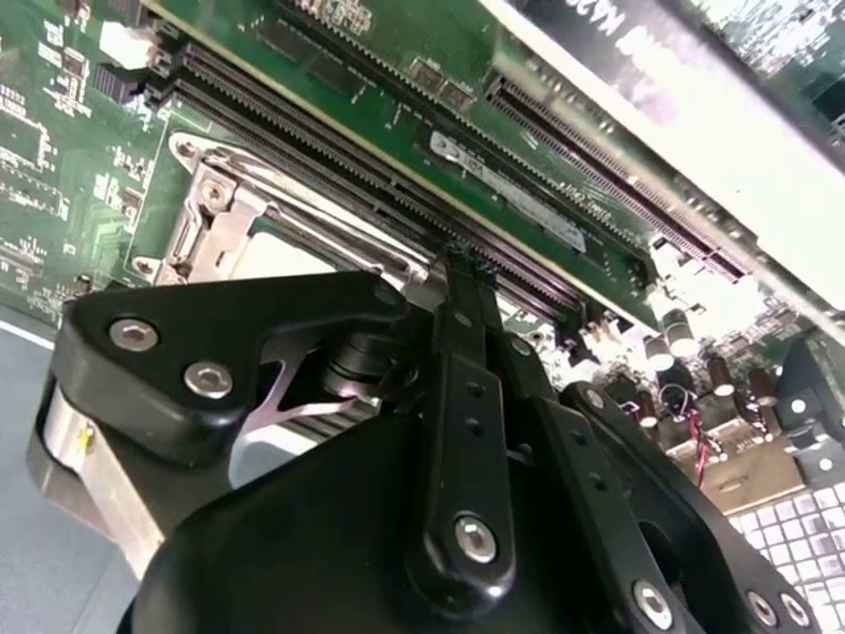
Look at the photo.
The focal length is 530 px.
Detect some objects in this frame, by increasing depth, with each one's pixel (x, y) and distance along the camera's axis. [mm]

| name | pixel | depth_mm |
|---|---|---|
| silver metal bracket | [231, 188] | 149 |
| green circuit board | [85, 176] | 160 |
| cylindrical capacitor | [681, 341] | 165 |
| cylindrical capacitor | [659, 355] | 170 |
| cylindrical capacitor | [720, 374] | 175 |
| cylindrical capacitor | [762, 387] | 175 |
| cylindrical capacitor | [647, 416] | 187 |

